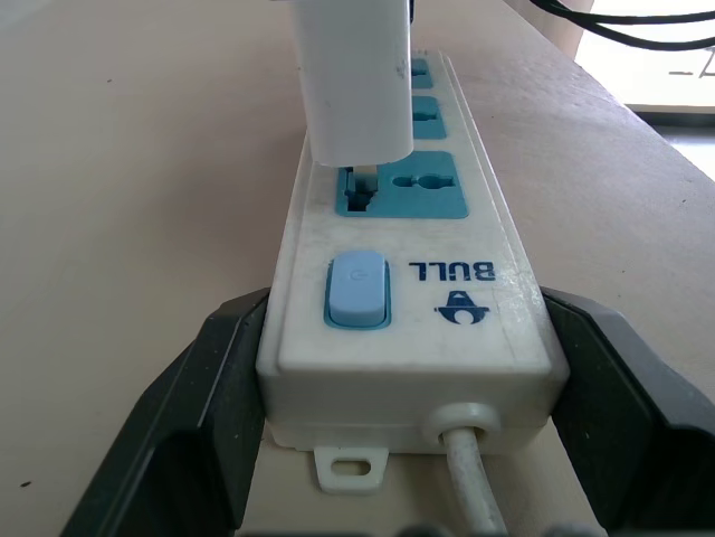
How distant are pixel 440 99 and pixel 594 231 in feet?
0.25

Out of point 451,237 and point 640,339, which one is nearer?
point 640,339

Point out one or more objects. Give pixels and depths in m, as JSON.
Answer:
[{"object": "charger", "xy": [354, 79], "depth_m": 0.088}]

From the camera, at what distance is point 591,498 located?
0.07 metres

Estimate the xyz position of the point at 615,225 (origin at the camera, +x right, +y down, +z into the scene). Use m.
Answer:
(0.096, -0.017, 0.163)

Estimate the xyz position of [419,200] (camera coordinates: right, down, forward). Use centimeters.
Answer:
(1.6, -1.8, 11.5)

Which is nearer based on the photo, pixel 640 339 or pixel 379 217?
pixel 640 339

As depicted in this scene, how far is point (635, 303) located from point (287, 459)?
112 mm

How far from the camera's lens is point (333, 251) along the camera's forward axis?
0.329 ft

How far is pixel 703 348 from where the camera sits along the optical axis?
0.12m

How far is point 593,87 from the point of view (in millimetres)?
264

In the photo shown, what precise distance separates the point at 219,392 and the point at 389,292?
0.04m

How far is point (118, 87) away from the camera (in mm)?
238

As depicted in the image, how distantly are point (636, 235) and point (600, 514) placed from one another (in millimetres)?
119

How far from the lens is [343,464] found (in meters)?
0.09

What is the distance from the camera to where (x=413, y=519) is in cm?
8.9

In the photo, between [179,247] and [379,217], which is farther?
[179,247]

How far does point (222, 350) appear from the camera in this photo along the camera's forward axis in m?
0.07
